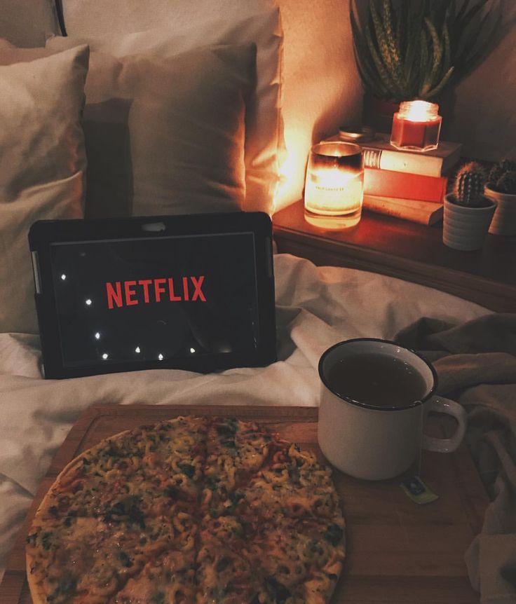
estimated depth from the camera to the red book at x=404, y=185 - 118.6 cm
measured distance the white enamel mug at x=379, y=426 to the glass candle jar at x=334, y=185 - 48.3 cm
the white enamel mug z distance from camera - 73.9 cm
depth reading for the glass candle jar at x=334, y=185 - 114.8 cm
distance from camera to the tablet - 88.2 cm
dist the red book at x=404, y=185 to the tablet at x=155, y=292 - 45.3 cm
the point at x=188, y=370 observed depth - 89.8 cm
